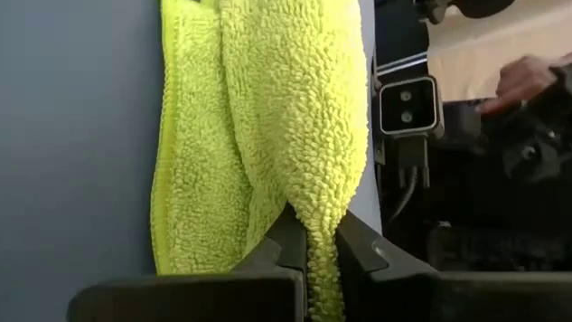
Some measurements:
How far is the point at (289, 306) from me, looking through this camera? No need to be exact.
35 mm
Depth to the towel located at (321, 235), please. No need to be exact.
80 mm
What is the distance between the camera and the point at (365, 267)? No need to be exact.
59 mm
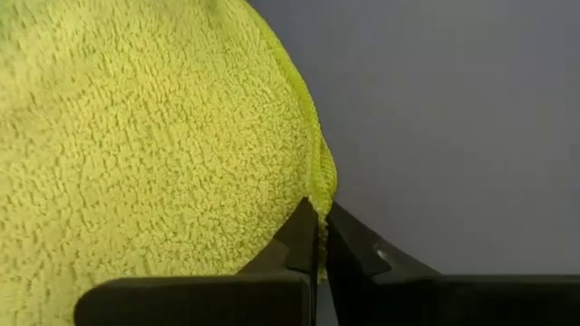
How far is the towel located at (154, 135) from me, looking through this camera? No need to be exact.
110 mm
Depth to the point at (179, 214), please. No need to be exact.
107 mm
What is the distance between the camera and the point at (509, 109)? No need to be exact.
110 mm
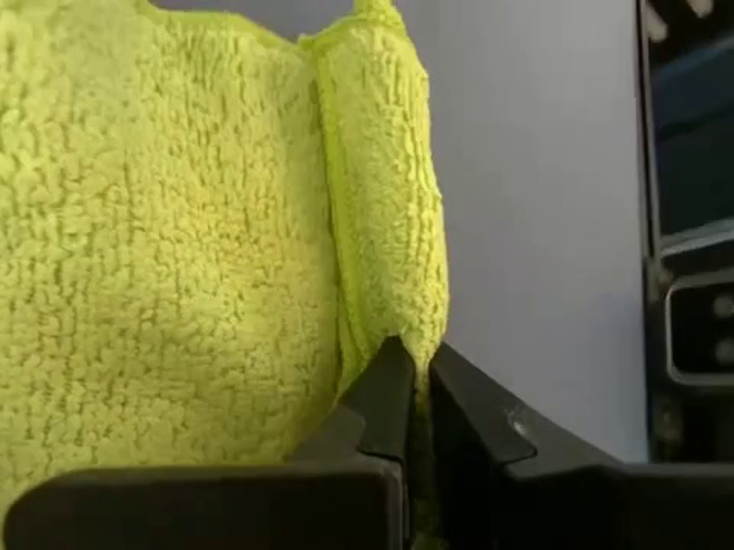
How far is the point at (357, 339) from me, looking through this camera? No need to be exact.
114 mm
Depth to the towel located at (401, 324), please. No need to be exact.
102 mm
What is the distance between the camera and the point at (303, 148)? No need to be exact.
124 mm
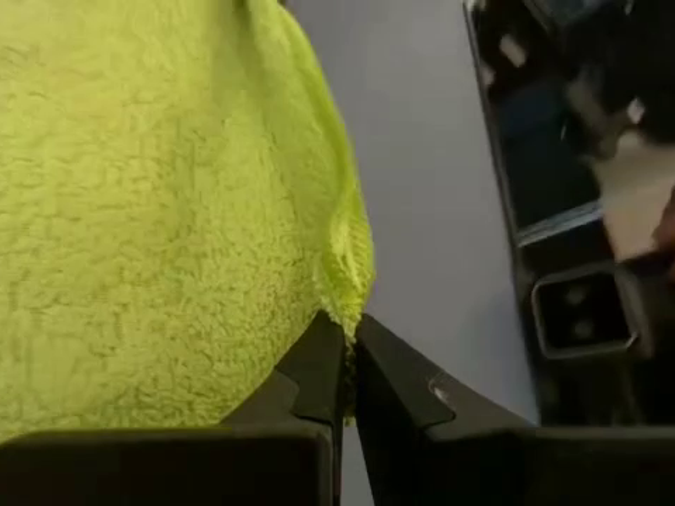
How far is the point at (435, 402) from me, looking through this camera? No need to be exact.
64 mm
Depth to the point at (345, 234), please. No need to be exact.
117 mm
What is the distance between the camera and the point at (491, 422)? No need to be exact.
60 mm
